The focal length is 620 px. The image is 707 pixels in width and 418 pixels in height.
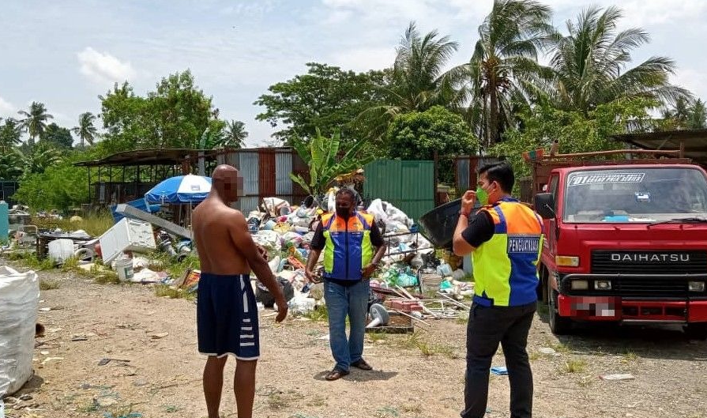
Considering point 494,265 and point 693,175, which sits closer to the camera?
point 494,265

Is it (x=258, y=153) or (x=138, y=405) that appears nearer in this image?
(x=138, y=405)

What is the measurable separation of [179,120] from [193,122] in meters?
0.64

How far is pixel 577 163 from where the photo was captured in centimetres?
816

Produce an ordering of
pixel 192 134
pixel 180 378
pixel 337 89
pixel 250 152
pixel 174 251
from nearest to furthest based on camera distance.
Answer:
pixel 180 378 < pixel 174 251 < pixel 250 152 < pixel 192 134 < pixel 337 89

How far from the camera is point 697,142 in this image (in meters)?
11.2

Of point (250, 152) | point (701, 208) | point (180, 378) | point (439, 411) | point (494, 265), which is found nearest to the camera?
point (494, 265)

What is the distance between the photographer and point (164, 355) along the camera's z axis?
239 inches

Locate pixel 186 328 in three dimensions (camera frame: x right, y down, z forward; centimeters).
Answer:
(-202, 144, 746)

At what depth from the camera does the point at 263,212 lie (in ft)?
57.5

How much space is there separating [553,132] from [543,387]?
12654 millimetres

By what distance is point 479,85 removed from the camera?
85.5ft

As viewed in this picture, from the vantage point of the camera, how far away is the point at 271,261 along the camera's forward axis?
11.4 metres

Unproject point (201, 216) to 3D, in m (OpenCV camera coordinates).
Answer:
(-0.91, 0.04, 3.72)

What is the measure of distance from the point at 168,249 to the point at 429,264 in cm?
584

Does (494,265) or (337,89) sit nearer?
(494,265)

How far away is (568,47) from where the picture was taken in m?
25.6

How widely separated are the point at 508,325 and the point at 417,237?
29.0 ft

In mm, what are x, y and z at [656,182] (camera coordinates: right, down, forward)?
(3290, -283, 6806)

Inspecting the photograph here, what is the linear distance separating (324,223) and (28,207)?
93.5 feet

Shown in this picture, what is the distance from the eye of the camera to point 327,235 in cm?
548

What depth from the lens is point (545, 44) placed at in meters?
26.0

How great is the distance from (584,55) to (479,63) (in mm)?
4088
